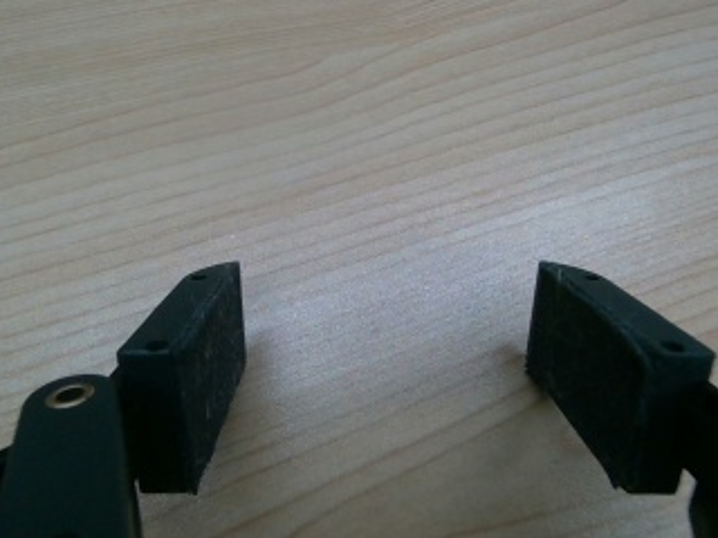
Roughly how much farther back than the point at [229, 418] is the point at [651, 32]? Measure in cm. By about 6.7 cm.
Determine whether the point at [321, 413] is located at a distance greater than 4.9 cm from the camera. Yes
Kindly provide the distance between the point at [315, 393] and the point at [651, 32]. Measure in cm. It comes to 16.7 cm.
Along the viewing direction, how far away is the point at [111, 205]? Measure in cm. About 12.9 cm from the camera.
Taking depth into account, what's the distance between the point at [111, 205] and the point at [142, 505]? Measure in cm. Straight line: 7.8 cm.
